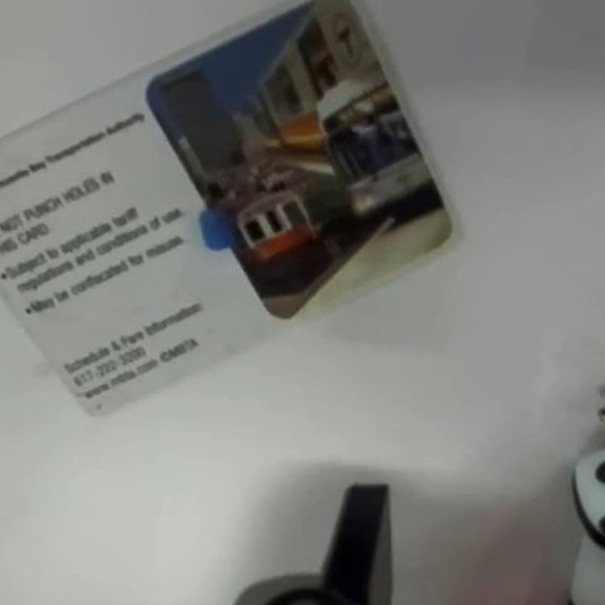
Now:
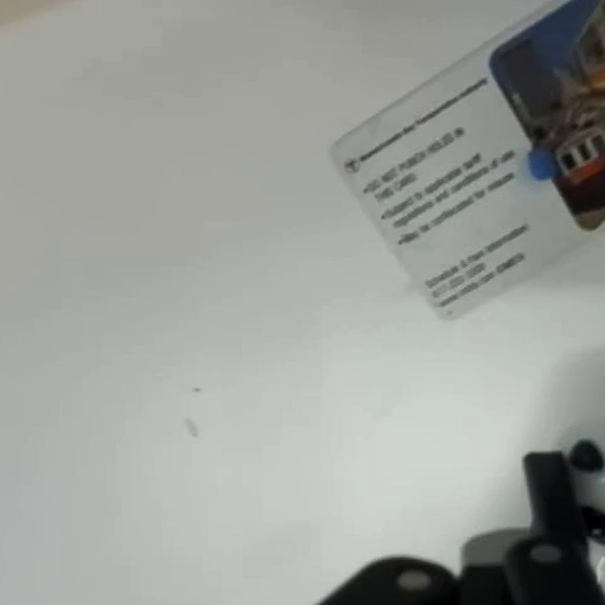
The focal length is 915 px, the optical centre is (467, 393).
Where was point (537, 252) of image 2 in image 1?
[214, 340]
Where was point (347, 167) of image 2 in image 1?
out of view
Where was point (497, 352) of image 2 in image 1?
[164, 461]
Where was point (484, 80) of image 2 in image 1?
[140, 116]
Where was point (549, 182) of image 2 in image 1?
[228, 254]
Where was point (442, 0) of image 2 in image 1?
[80, 5]
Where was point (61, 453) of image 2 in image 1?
out of view
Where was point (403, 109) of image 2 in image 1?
[29, 139]
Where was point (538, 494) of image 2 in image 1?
on the gripper
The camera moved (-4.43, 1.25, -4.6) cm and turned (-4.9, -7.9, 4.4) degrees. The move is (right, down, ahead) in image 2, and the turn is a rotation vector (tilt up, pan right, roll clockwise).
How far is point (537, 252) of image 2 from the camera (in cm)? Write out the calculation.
In image 1: (214, 340)
Lens distortion: small
Without the rotation = (214, 340) rotated by (4.9, 7.9, -4.4) degrees = (338, 278)
Disparity in x = 338 − 537 = -199 px
Pixels from centre = 338 − 467 = -129 px
Depth = (focal length × move right − pixels from centre × move ahead) / disparity = (915 × (-4.43) − (-129) × (-4.6)) / (-199) = (-4053.45 − 593.4) / (-199) = -4646.85 / (-199) = 23.4 cm
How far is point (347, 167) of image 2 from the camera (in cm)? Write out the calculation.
In image 1: out of view, so can't triangulate
Depth by eye ≈ 22.1 cm
